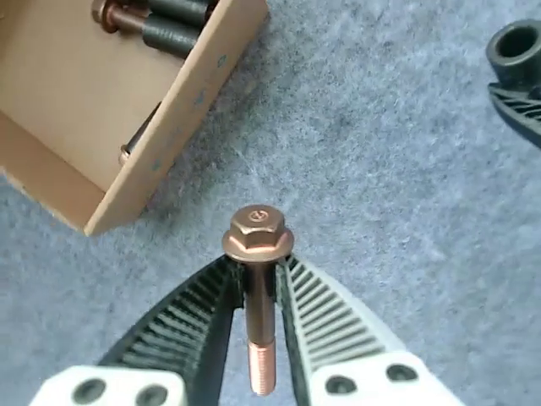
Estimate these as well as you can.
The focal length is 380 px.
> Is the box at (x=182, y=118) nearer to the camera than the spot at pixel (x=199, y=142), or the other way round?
the box at (x=182, y=118)
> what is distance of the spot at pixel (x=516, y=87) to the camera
13.6cm
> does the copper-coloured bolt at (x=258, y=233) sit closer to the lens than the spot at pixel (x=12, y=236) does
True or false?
true
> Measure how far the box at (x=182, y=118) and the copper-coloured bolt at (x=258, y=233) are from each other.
11.3cm
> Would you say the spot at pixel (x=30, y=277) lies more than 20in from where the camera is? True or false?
false
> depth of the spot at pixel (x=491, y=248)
21.2cm
